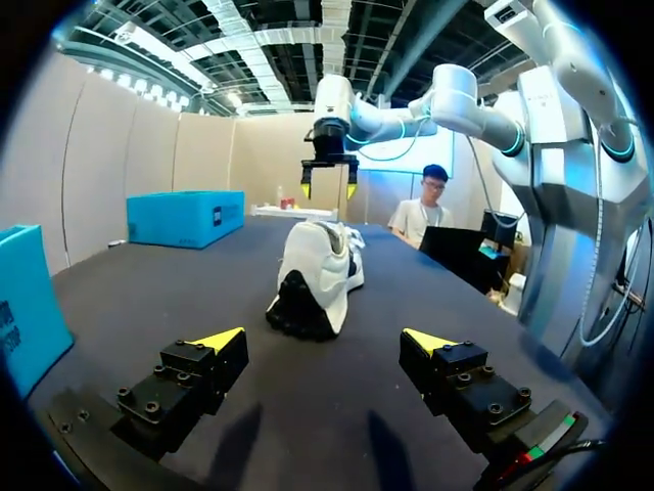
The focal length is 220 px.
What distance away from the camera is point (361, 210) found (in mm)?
2272

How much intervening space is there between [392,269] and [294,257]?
33.0 centimetres

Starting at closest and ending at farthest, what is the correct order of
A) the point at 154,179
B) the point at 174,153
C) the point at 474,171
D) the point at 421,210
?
the point at 421,210 → the point at 154,179 → the point at 174,153 → the point at 474,171

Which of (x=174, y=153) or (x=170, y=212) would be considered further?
(x=174, y=153)

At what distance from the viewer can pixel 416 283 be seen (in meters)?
0.41

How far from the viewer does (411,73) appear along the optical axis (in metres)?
3.20

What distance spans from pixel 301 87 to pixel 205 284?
5915 mm

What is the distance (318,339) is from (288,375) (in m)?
0.06

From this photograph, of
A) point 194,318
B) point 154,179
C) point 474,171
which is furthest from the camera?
point 474,171

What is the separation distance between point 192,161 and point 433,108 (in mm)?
2609

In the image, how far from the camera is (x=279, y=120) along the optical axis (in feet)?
7.29

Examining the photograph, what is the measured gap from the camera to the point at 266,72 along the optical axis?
3.30 metres

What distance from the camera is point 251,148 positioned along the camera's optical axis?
2.37 metres

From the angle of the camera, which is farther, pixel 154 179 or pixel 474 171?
pixel 474 171

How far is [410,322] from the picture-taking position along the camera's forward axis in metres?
0.27

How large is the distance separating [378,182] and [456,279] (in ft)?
6.15

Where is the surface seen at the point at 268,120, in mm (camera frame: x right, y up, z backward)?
(-701, 1597, -2245)

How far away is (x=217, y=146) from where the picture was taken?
2255mm

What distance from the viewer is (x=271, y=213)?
1.92 m

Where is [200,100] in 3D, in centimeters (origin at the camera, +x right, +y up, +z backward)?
(-328.8, 394.8, -397.5)

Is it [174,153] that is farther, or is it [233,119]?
[233,119]

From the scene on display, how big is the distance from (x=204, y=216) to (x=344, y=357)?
473 mm

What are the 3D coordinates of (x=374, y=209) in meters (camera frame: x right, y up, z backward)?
(0.519, 0.434, -2.215)
